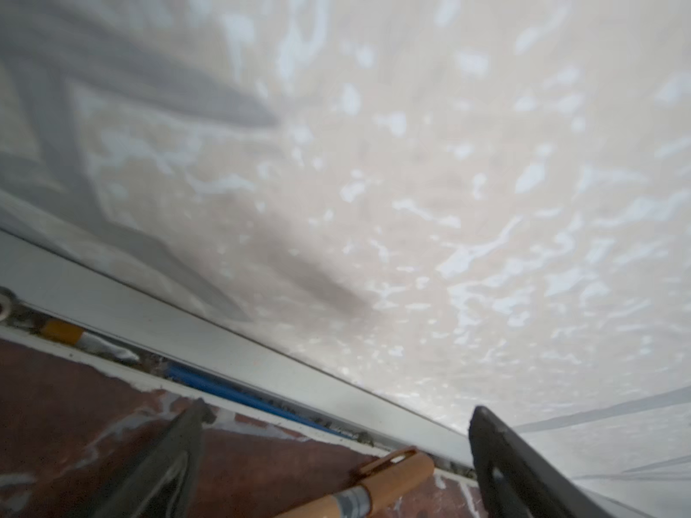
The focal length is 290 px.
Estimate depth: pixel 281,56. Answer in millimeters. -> 65 millimeters
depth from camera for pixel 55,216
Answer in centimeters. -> 10.0 centimeters
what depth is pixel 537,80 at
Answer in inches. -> 2.7 inches
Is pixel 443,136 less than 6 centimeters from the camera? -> no
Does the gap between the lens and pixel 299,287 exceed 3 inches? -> yes
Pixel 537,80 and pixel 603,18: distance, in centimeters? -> 1.3 centimeters
